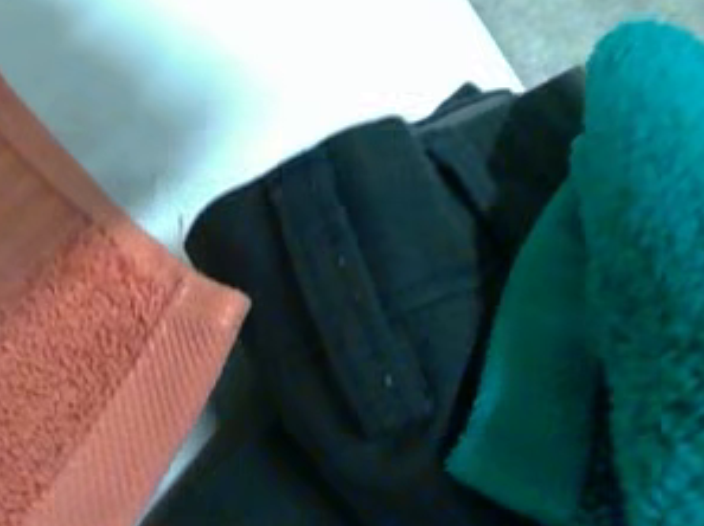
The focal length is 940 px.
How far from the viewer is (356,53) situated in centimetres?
39.4

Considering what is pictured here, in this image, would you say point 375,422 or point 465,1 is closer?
point 375,422

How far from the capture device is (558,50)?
0.577 meters

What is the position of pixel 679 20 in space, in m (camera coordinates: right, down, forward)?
(0.183, -0.138, 0.550)

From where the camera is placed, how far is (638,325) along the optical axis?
0.148 metres

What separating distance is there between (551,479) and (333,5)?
0.275 metres

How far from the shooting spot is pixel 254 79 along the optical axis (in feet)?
1.025

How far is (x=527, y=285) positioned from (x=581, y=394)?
27 mm

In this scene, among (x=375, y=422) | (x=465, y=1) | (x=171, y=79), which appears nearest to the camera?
(x=375, y=422)

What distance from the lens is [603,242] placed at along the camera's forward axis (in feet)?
0.554

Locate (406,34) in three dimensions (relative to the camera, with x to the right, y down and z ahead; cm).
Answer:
(2.6, -11.1, 45.6)

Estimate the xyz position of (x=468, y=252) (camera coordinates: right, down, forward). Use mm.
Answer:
(23, -3, 195)

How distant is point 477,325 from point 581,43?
0.428 m

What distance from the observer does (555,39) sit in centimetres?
57.4

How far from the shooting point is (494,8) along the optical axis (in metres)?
0.573

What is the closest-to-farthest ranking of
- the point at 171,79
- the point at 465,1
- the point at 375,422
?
1. the point at 375,422
2. the point at 171,79
3. the point at 465,1

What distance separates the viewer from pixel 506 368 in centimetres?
17.2

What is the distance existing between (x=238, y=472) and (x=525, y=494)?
0.058 metres

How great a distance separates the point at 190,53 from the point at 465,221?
0.124 metres

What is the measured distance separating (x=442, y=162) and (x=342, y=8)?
0.679 feet

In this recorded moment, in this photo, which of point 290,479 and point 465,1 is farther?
point 465,1

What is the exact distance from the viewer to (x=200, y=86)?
11.11 inches

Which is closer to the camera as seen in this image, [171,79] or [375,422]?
[375,422]
